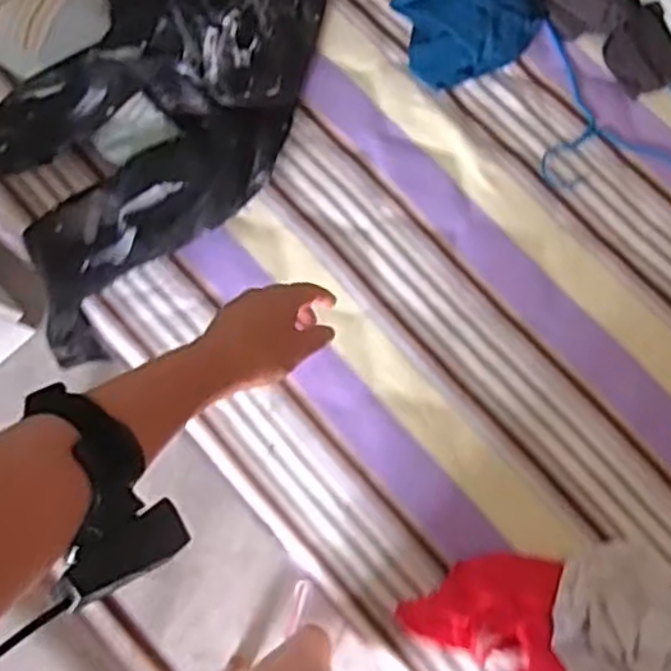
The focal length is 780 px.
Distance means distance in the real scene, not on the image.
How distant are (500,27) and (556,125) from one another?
0.15 meters

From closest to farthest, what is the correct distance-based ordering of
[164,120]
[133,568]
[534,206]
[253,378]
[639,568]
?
[133,568] → [253,378] → [639,568] → [534,206] → [164,120]

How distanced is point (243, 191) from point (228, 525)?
0.62 m

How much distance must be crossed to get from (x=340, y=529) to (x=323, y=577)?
0.184 feet

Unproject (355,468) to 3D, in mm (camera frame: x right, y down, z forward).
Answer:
(26, 149, 898)

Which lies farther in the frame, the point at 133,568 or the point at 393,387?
the point at 393,387

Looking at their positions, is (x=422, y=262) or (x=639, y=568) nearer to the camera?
(x=639, y=568)

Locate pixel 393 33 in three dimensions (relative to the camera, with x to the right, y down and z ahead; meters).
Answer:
(0.076, -0.397, 1.000)

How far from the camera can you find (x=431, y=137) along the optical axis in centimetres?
95.6

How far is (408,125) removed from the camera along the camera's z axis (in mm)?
968

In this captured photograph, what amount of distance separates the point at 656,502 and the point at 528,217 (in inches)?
14.02

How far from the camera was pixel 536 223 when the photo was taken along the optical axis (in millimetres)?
910

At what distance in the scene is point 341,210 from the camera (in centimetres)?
96.0

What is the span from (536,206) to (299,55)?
1.184 ft

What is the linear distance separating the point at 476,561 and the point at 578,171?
47.5 cm

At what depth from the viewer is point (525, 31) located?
965 millimetres

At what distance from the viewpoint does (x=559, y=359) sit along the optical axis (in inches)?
35.02

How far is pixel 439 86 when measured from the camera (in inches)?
38.53

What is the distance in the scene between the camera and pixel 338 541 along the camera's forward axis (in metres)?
0.89

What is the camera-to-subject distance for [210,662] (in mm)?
1300

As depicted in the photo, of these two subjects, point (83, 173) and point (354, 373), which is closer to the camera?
point (354, 373)

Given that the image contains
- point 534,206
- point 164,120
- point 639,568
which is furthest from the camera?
point 164,120

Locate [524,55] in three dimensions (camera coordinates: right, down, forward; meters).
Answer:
(0.245, -0.363, 0.969)
